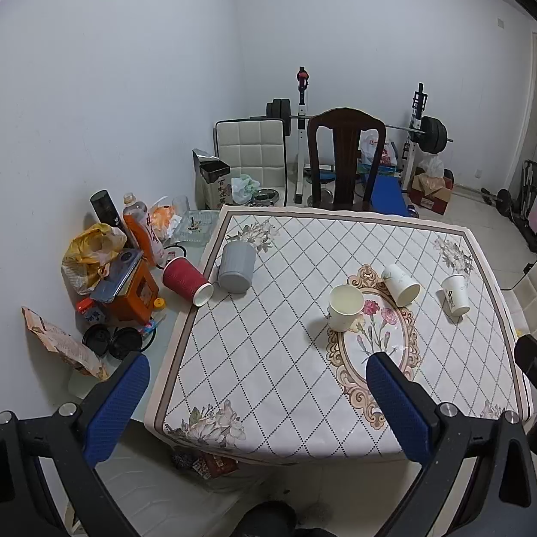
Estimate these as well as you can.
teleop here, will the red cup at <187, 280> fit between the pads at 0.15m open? yes
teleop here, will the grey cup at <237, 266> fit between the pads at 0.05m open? no
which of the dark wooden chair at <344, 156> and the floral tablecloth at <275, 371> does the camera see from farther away the dark wooden chair
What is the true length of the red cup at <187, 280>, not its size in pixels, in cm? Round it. 14cm
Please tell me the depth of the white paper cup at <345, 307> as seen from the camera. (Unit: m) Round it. 0.50m
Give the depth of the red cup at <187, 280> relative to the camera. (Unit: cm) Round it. 61cm
